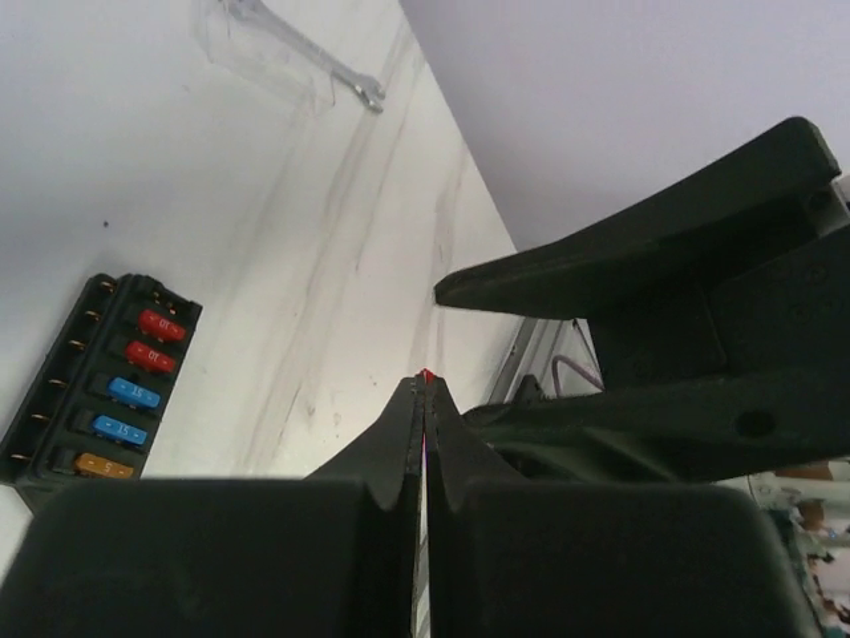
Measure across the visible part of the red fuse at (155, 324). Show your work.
True size ≈ 2.0 cm
Opposite edges: (138, 316), (182, 338)
Size in the image = √((182 - 138)² + (338 - 316)²) = 49 px
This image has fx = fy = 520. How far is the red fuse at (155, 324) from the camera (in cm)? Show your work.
Distance from the camera = focal length × true size / size in the image = 520 × 2.0 / 49 = 21.2 cm
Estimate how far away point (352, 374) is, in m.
0.36
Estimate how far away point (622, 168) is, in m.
0.62
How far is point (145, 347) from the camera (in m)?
0.21
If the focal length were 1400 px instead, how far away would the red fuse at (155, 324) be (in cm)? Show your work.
Distance from the camera = focal length × true size / size in the image = 1400 × 2.0 / 49 = 57.1 cm
